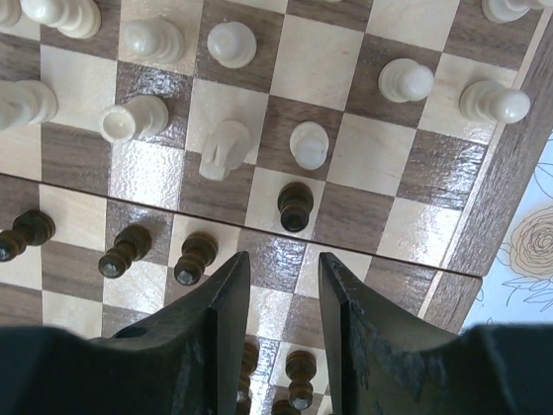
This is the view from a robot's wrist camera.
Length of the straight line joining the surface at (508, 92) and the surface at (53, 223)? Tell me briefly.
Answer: ~193 mm
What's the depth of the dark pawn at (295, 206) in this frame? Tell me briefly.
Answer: About 145 mm from the camera.
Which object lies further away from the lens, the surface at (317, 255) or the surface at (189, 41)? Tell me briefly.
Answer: Probably the surface at (317, 255).
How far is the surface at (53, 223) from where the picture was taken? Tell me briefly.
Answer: Roughly 180 mm.
